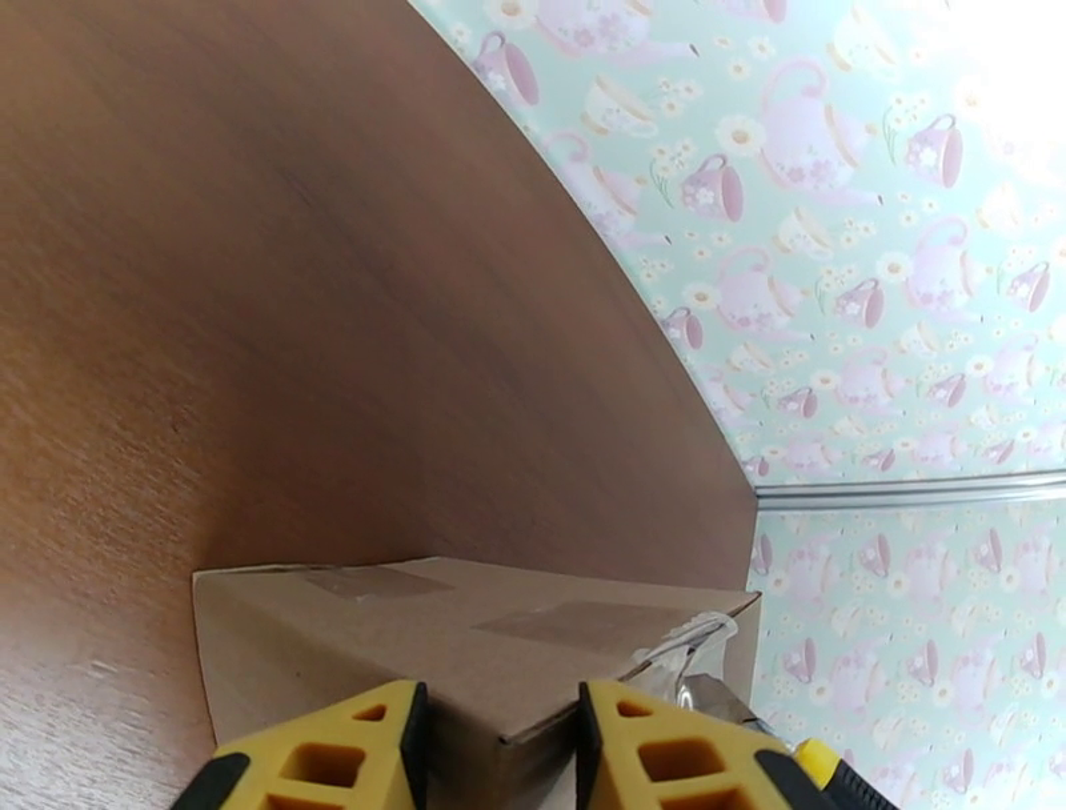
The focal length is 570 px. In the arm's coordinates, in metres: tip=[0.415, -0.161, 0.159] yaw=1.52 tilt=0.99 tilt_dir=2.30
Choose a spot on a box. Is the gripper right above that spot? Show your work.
Box: at (441, 638)
Going straight down, the gripper lands at: (514, 694)
Offset right in the image ≈ 0.016 m (as if seen from straight overhead; perspective puts the point's pixel left of the landing spot)
Offset up in the image ≈ 0.002 m
Image right, in the arm's axes = (cos(yaw), sin(yaw)) = (cos(1.52), sin(1.52)) = (0.051, 0.999)
Image up, in the arm's axes = (-sin(yaw), cos(yaw)) = (-0.999, 0.051)
Move = offset right * image right + offset up * image up = 0.016 * (0.051, 0.999) + 0.002 * (-0.999, 0.051) = (-0.001, 0.016) m
New position = tip + move = (0.415, -0.161) + (-0.001, 0.016) = (0.414, -0.145) m
Length of the move = sqrt((-0.001)^2 + 0.016^2) = 0.016 m
Lined up (within 0.02 m)? 0.016 < 0.02, so yes
